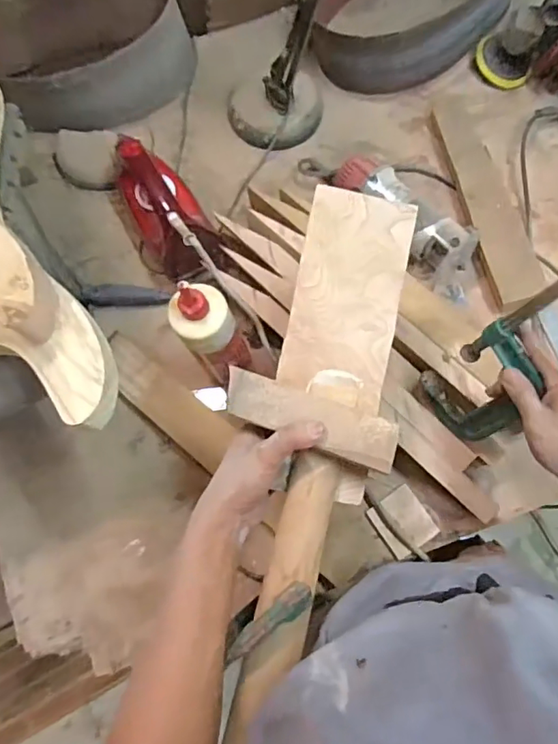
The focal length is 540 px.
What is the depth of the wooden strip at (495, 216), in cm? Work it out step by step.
Edges: (446, 95), (521, 301)
Physical span ≈ 32.0 cm
Span in pixels = √((521 - 446)² + (301 - 95)²) = 219 px
Depth = focal length · physical span / span in pixels = 540 · 32.0 / 219 = 78.9 cm
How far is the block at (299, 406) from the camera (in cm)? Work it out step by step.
Edges: (227, 392), (396, 451)
Physical span ≈ 16.4 cm
Span in pixels = √((396 - 227)² + (451 - 392)²) = 179 px
Depth = focal length · physical span / span in pixels = 540 · 16.4 / 179 = 49.5 cm
